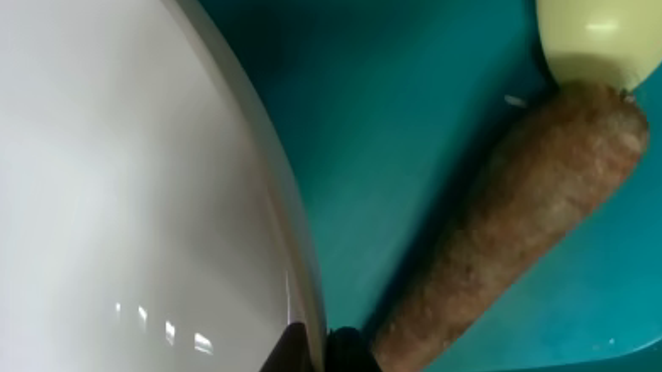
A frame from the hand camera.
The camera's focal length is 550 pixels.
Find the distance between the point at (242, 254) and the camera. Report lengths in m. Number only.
0.104
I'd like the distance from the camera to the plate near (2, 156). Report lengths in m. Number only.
0.111
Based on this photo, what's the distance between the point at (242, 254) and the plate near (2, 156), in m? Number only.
0.054
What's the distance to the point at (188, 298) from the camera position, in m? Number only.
0.112
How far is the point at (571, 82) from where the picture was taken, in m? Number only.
0.126
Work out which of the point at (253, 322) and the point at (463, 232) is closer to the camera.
point at (253, 322)
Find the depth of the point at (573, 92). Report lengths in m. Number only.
0.121
